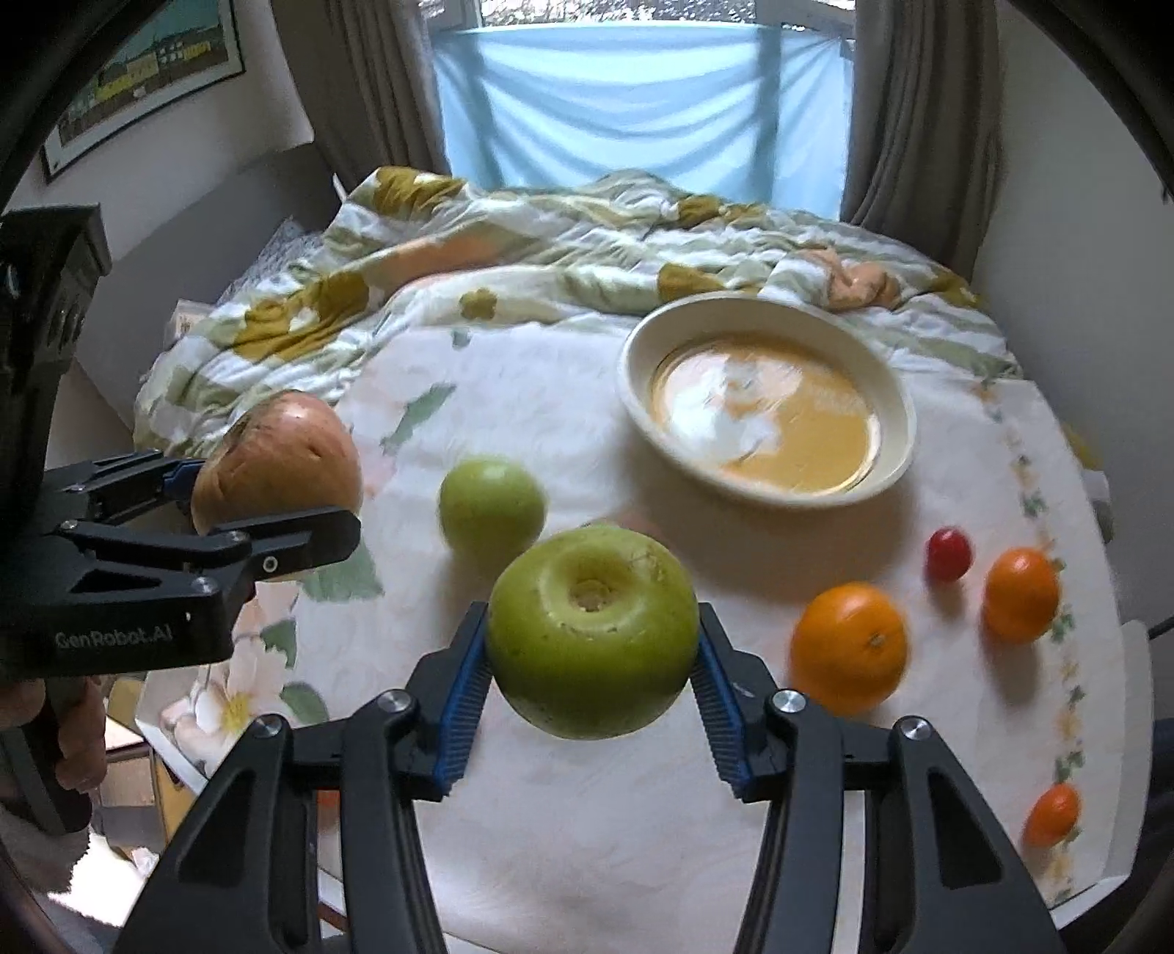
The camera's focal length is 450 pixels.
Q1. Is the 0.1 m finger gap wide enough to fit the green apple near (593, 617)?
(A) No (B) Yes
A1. (B) Yes

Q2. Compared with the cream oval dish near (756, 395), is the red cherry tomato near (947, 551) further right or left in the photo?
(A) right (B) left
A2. (A) right

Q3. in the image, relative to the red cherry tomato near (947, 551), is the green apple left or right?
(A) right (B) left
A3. (B) left

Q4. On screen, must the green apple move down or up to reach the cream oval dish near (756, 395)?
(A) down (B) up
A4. (B) up

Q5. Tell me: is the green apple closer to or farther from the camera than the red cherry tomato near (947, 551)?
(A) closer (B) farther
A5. (A) closer

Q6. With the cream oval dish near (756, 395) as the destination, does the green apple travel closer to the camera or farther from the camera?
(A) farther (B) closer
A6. (A) farther

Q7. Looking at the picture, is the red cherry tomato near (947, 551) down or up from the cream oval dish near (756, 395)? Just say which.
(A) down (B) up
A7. (A) down

